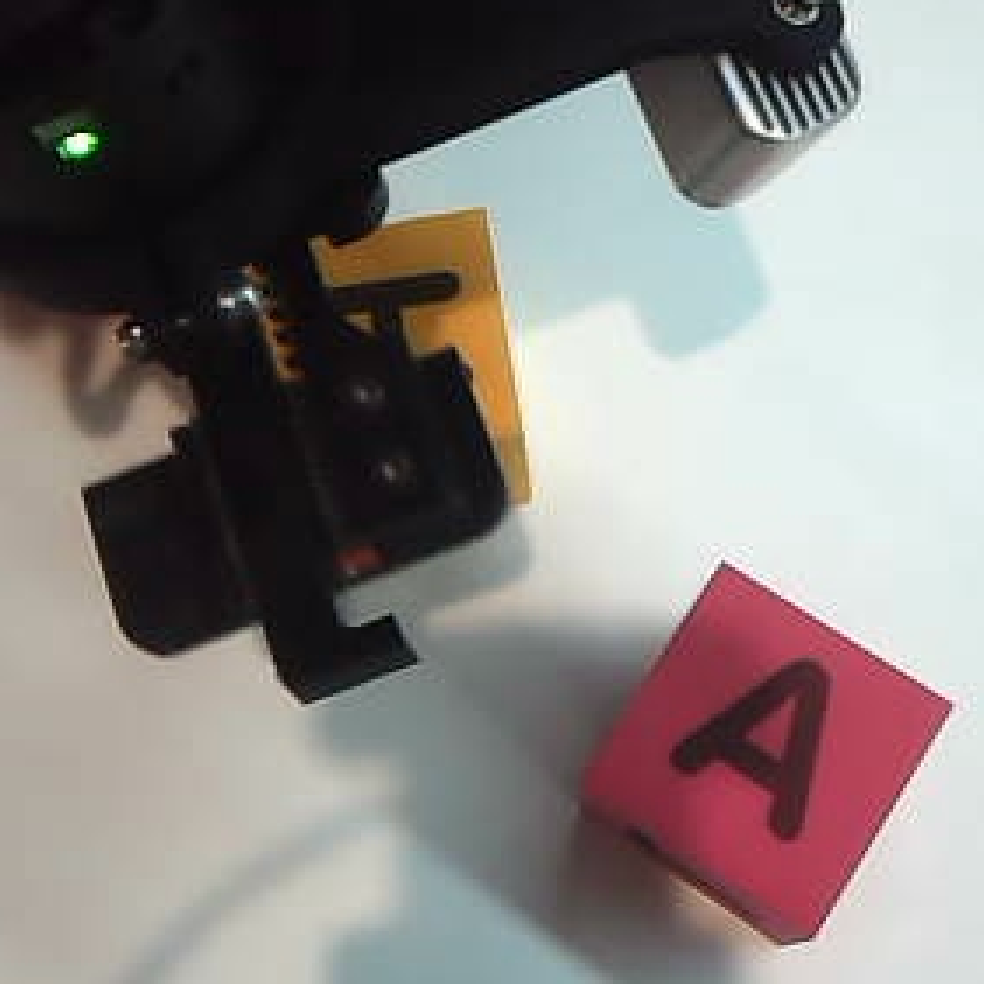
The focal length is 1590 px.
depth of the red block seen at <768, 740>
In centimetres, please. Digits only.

29.3

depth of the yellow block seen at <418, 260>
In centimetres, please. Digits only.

32.1

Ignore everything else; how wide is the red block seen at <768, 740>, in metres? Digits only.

0.049

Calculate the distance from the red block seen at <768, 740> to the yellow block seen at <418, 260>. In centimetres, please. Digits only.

11.7

